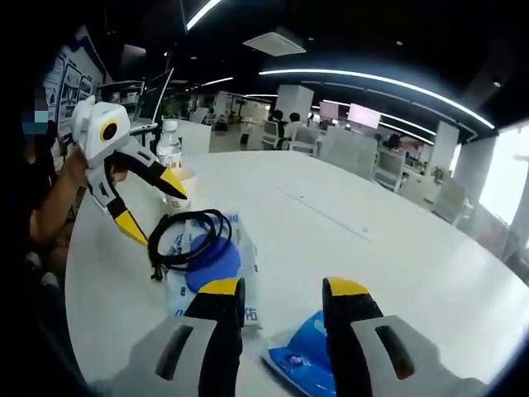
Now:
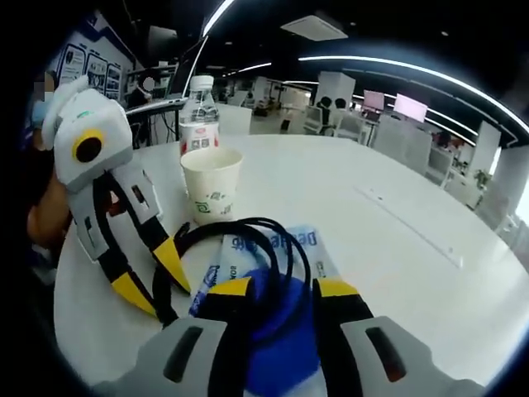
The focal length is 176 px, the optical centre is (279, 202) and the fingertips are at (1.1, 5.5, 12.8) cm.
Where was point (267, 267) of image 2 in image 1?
[207, 232]
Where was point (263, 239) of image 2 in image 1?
[208, 219]
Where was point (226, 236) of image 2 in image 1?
[187, 220]
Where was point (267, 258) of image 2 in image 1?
[209, 228]
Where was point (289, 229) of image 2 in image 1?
[224, 214]
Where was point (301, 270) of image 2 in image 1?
[226, 233]
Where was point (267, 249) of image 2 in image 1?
[210, 224]
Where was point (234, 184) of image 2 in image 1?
[193, 190]
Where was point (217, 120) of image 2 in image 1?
[178, 150]
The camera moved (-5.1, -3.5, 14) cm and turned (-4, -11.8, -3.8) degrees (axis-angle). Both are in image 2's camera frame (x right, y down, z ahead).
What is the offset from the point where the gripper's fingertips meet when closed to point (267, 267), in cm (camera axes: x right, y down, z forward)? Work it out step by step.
Match in image 1: (207, 232)
Lens distortion: small
With the camera's turn undone = (207, 232) rotated by (4, 11.8, 3.8) degrees = (246, 215)
Parallax in y = 215 - 267 = -52 px
Pixels from centre = 215 - 202 = 13 px
Depth = (focal length · move down - pixels from centre · move ahead) / parallax = (176 · (-3.5) - 13 · 14) / (-52) = (-616 - 182) / (-52) = -798 / (-52) = 15.3 cm
Right of the camera ≈ -1.1 cm
Down from the camera ≈ 6.0 cm
From the fingertips = (right, down, depth) - fingertips = (-1.1, 6.0, 15.3) - (1.1, 5.5, 12.8) = (-2.2, 0.5, 2.5) cm
Between the fingers? no
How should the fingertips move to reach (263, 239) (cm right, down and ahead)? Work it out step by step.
Match in image 1: (208, 219)
Lens distortion: small
With the camera's turn undone = (208, 219) rotated by (4, 11.8, 3.8) degrees = (247, 203)
Parallax in y = 203 - 239 = -36 px
Pixels from centre = 203 - 202 = 1 px
Depth = (focal length · move down - pixels from centre · move ahead) / parallax = (176 · (-3.5) - 1 · 14) / (-36) = (-616 - 14) / (-36) = -630 / (-36) = 17.5 cm
Right of the camera = (x - centre x) · depth / focal length = (263 - 279) · 17.5 / 176 = -1.6 cm
Down from the camera = (y - centre y) · depth / focal length = (239 - 202) · 17.5 / 176 = 3.7 cm
From the fingertips = (right, down, depth) - fingertips = (-1.6, 3.7, 17.5) - (1.1, 5.5, 12.8) = (-2.7, -1.8, 4.7) cm
Between the fingers? no
